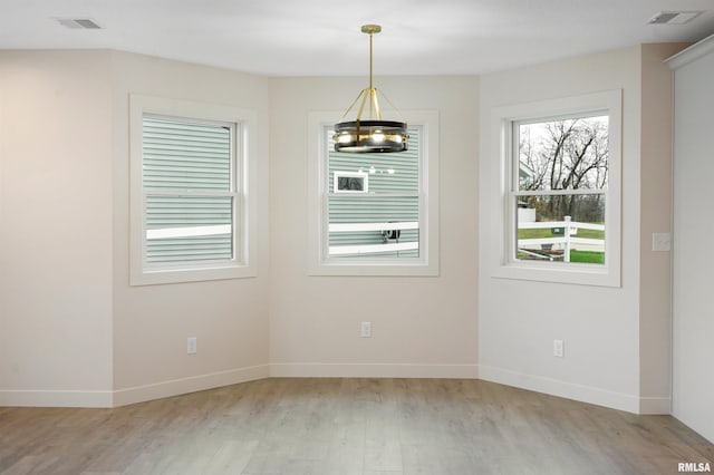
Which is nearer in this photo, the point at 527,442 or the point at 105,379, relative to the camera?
the point at 527,442

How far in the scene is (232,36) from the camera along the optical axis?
459cm

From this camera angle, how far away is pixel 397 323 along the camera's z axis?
591cm

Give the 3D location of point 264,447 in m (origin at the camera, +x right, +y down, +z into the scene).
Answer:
(-0.56, 1.28, 4.07)

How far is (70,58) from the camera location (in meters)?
4.94

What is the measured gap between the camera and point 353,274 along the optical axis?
590 cm

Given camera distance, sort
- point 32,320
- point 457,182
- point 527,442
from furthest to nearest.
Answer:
1. point 457,182
2. point 32,320
3. point 527,442

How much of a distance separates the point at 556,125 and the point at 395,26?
1.82 metres

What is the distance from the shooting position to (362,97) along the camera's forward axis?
230 inches

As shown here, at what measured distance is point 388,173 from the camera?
19.7 feet

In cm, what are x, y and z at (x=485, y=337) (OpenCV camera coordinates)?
(112, 87, 583)

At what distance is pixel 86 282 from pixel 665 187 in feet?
14.0

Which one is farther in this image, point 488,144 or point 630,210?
point 488,144

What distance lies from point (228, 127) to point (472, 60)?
6.99 feet

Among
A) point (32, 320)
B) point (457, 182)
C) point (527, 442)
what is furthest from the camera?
point (457, 182)

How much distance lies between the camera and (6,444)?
13.5 feet

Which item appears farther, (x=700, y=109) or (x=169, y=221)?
(x=169, y=221)

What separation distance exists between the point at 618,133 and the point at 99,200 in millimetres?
3860

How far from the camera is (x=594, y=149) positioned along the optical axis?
5230 mm

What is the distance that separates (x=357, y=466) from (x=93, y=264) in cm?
254

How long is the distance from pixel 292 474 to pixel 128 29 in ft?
9.86

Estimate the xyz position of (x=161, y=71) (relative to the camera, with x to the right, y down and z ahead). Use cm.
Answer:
(-153, -129, 522)

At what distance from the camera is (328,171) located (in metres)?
6.00
